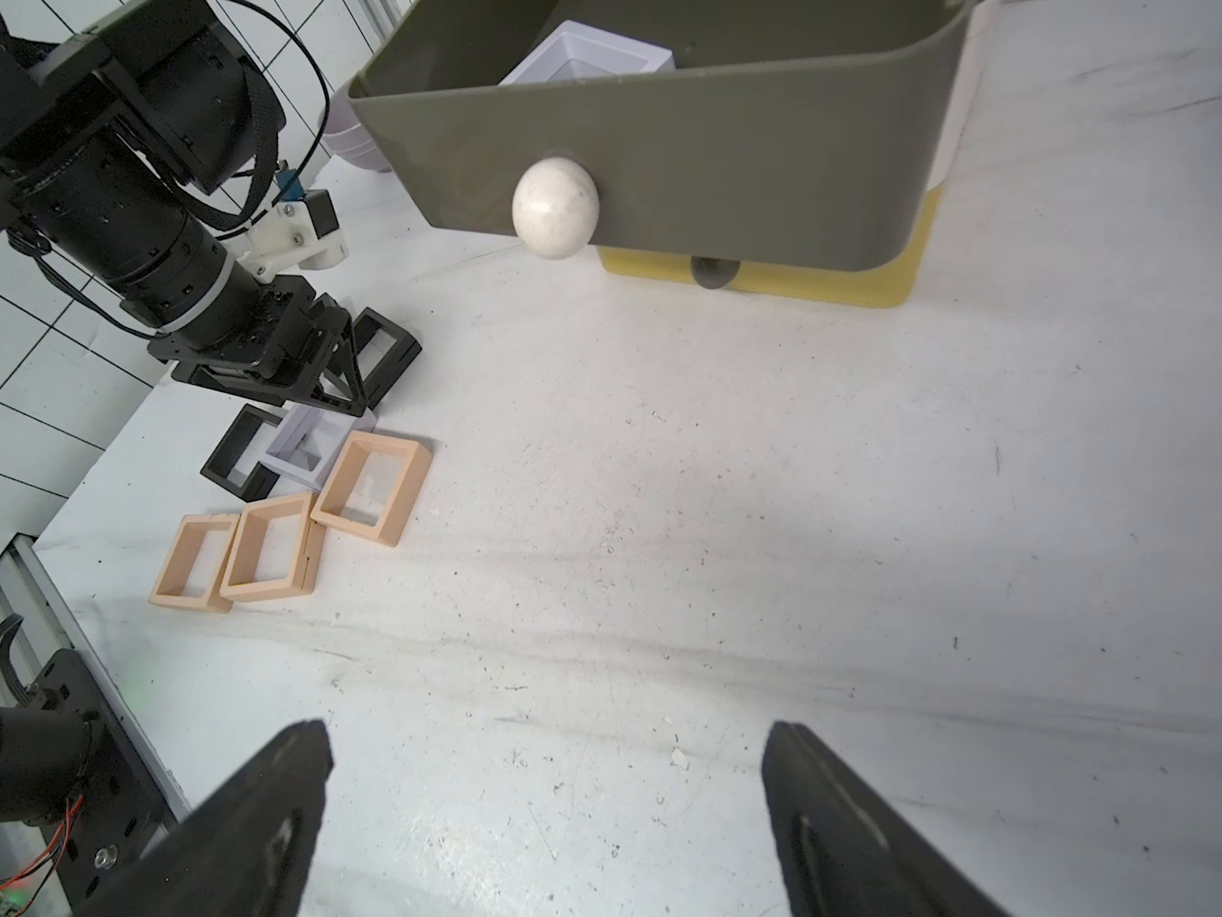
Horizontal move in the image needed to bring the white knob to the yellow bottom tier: right.
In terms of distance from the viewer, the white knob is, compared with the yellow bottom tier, closer.
